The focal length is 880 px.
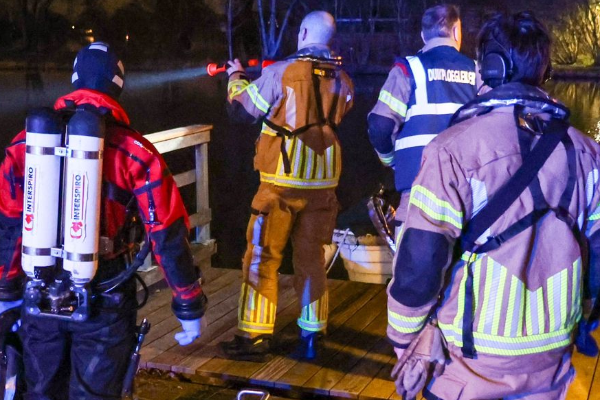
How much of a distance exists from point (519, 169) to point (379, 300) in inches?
174

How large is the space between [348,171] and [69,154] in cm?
1799

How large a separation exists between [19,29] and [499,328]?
6003cm

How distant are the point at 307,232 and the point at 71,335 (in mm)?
2290

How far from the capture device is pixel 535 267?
2.79 metres

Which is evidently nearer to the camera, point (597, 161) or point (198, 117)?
point (597, 161)

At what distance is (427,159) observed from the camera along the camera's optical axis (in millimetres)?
2799

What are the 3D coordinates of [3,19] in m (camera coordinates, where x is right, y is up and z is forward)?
(-20.52, 12.52, 60.07)

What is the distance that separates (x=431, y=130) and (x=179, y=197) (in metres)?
1.94

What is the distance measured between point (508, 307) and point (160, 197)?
53.7 inches

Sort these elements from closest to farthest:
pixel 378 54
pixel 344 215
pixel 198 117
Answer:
1. pixel 344 215
2. pixel 198 117
3. pixel 378 54

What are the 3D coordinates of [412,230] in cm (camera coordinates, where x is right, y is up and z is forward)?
(35, -10, 275)

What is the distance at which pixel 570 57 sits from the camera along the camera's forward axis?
1686 inches

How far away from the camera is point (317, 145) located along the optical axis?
5239 millimetres

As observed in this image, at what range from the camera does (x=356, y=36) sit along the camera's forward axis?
45367 mm

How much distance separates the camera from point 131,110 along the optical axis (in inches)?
1301

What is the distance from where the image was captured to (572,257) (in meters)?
2.82

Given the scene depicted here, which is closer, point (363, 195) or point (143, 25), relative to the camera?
point (363, 195)

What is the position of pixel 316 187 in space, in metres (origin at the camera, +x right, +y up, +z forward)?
(0.10, 0.08, 5.35)

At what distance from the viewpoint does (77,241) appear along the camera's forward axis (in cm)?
316

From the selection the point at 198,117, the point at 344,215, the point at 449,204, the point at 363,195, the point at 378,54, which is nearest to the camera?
the point at 449,204

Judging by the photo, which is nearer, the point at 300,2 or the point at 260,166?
the point at 260,166

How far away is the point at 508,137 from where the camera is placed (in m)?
2.75
